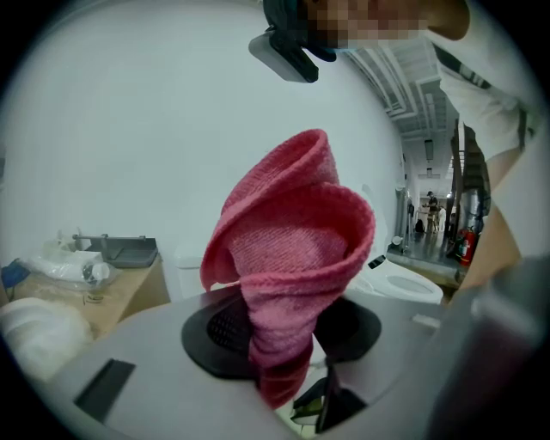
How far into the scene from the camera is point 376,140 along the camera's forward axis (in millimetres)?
1035

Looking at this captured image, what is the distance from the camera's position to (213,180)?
1.392 ft

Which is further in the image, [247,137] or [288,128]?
[288,128]

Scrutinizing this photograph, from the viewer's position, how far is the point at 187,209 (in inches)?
15.53

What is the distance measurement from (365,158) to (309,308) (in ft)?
4.00

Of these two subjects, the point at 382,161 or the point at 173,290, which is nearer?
the point at 173,290

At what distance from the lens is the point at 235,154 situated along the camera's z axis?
0.45 metres

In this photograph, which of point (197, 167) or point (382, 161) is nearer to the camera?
point (197, 167)

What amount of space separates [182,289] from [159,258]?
22.4cm

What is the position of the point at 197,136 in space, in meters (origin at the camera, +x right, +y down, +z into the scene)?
(-0.283, -0.298, 0.379)

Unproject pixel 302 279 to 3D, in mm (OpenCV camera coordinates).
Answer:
(13, 31, 62)

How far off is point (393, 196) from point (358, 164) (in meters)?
0.92

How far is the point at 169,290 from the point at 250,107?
799 millimetres

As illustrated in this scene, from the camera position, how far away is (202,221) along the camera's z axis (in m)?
0.42

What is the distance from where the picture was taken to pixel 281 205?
6.9cm

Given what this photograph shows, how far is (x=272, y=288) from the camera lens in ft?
0.21

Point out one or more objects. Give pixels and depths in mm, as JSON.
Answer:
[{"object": "pink cloth", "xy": [292, 249], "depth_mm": 70}]

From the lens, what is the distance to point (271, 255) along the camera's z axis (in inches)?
2.81
